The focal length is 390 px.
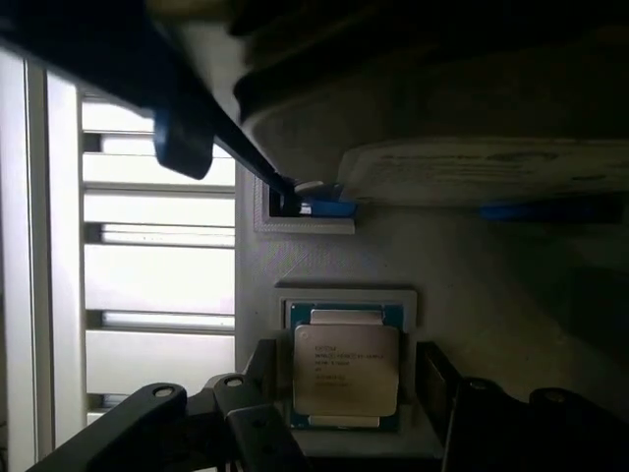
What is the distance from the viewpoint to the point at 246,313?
16.6cm

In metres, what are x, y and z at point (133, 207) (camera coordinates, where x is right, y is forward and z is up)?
(-0.081, 0.172, 0.015)

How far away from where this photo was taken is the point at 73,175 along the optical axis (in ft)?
0.560

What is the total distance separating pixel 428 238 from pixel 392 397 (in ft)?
0.218

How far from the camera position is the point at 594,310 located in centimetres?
15.1

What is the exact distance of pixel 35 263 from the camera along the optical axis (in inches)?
6.84

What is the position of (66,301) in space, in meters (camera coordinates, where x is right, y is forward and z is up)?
(-0.113, 0.175, -0.028)

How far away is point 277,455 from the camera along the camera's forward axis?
7.0 cm

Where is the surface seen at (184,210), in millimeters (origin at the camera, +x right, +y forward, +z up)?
(-57, 171, 13)

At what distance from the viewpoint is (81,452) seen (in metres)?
0.071

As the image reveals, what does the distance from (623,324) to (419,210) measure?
8.2cm

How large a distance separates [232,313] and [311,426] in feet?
0.191

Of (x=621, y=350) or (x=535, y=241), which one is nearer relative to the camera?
(x=621, y=350)

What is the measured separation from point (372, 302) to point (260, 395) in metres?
0.071

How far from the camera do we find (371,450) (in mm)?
169

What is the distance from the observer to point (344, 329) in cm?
15.3

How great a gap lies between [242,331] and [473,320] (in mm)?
99

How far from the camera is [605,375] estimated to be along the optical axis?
0.534 feet

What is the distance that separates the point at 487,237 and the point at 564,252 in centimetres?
3.3
